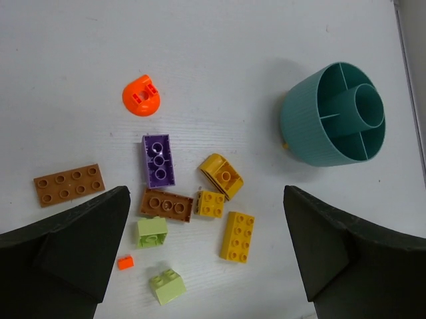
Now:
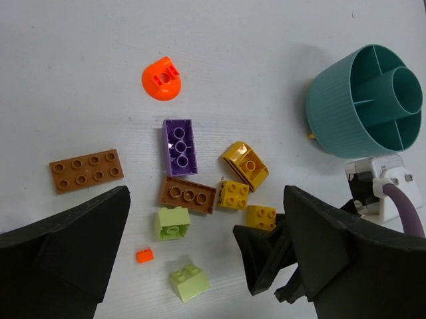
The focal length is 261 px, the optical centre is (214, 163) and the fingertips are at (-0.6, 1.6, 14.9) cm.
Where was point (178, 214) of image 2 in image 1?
[157, 224]
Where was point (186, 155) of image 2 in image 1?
[164, 168]
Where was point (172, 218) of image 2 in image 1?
[151, 228]
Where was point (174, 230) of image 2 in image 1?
[153, 238]
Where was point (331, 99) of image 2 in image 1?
[301, 113]
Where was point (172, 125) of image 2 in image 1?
[151, 140]
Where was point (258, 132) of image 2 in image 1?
[234, 144]
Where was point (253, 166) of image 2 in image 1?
[228, 176]
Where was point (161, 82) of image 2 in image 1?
[140, 99]
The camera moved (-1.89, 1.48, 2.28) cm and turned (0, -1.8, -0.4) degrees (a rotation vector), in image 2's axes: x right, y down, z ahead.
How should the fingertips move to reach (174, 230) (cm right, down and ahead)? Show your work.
In image 1: (153, 238)
Lens distortion: small
With the camera's turn undone = (153, 238) rotated by (0, 1.8, 0.4) degrees = (161, 237)
Shift in x = 161 − 174 = -13 px
Pixels from centre = 161 − 214 = -53 px
Depth = (focal length × move right − pixels from centre × move ahead) / shift = (261 × (-1.89) − (-53) × 2.28) / (-13) = (-493.29 − (-120.84)) / (-13) = -372.45 / (-13) = 28.6 cm
Right of the camera = (x − centre x) × depth / focal length = (174 − 214) × 28.6 / 261 = -4.4 cm
Down from the camera = (y − centre y) × depth / focal length = (230 − 163) × 28.6 / 261 = 7.3 cm
Offset = (right, down, depth) − fingertips = (-4.4, 7.3, 28.6) − (-0.6, 1.6, 14.9) = (-3.8, 5.7, 13.7) cm
Would the fingertips close on that exact spot? no
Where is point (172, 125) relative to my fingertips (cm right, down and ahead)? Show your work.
In image 1: (151, 140)
Lens distortion: small
With the camera's turn undone = (151, 140) rotated by (0, 1.8, 0.4) degrees = (160, 140)
Shift in y = 140 − 125 = 15 px
Pixels from centre = 140 − 163 = -23 px
Depth = (focal length × move down − pixels from centre × move ahead) / shift = (261 × 1.48 − (-23) × 2.28) / 15 = (386.28 − (-52.44)) / 15 = 438.72 / 15 = 29.2 cm
Right of the camera = (x − centre x) × depth / focal length = (172 − 214) × 29.2 / 261 = -4.7 cm
Down from the camera = (y − centre y) × depth / focal length = (125 − 163) × 29.2 / 261 = -4.3 cm
Offset = (right, down, depth) − fingertips = (-4.7, -4.3, 29.2) − (-0.6, 1.6, 14.9) = (-4.1, -5.9, 14.3) cm
Would the fingertips close on that exact spot? no
